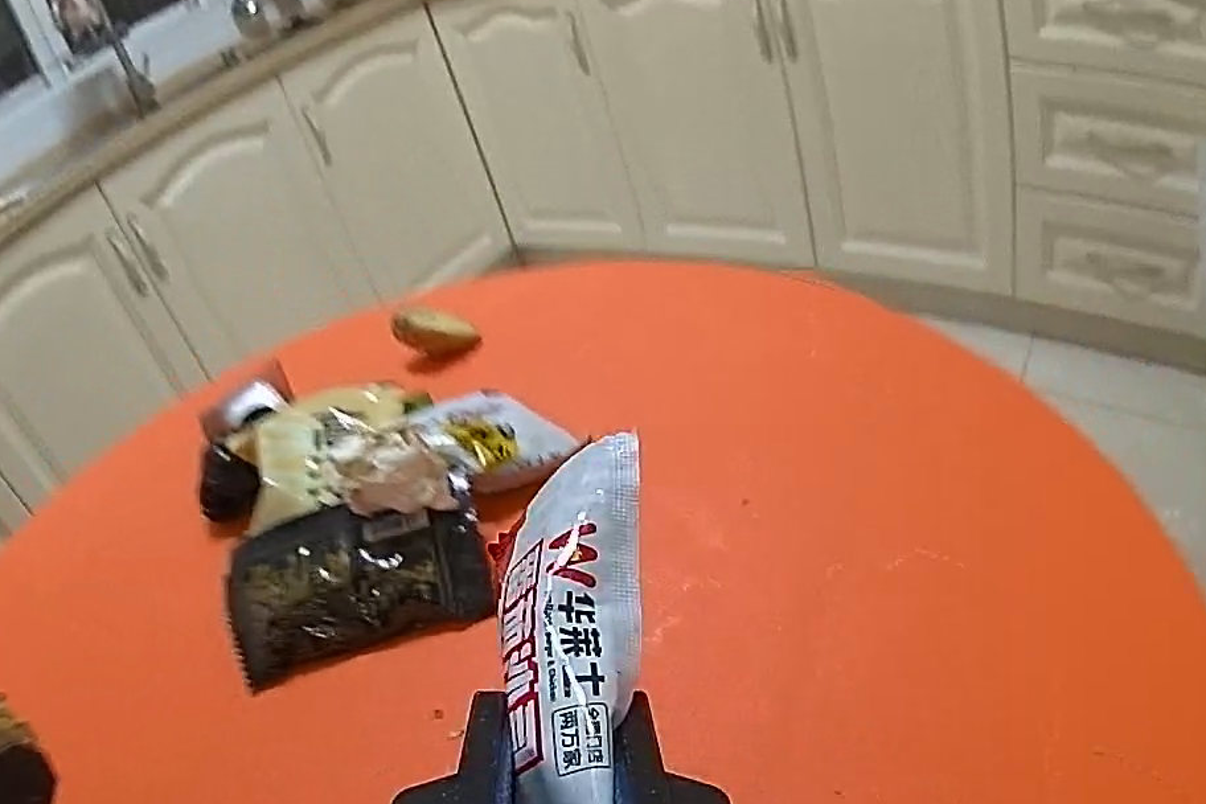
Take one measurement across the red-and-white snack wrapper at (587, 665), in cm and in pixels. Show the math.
Actual size ≈ 2.0 cm
Opposite edges: (503, 665), (639, 665)
Size in the image = 639 − 503 = 136 px
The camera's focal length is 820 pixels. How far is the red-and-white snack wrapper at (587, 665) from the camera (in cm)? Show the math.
Distance = focal length × actual size ÷ size in the image = 820 × 2.0 ÷ 136 = 12.1 cm
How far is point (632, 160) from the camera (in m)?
1.60
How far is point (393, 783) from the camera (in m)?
0.22
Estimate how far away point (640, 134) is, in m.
1.54
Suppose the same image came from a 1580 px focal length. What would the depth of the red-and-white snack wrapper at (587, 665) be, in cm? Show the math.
Distance = focal length × actual size ÷ size in the image = 1580 × 2.0 ÷ 136 = 23.2 cm
